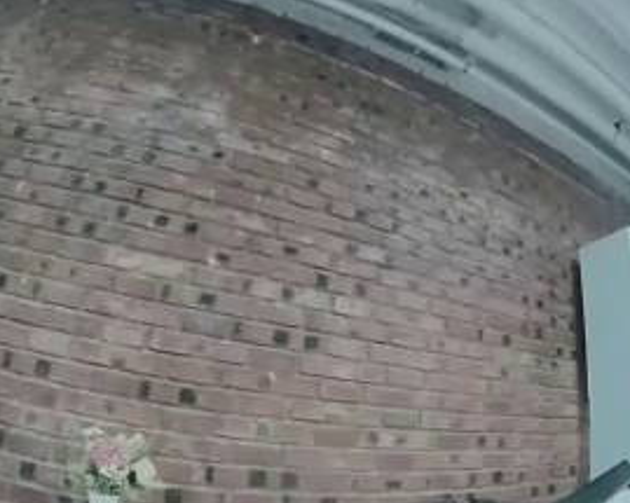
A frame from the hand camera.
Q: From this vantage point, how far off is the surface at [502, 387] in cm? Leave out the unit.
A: 103
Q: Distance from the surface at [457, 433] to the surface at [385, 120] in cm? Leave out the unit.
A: 118
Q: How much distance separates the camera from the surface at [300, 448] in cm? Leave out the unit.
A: 86
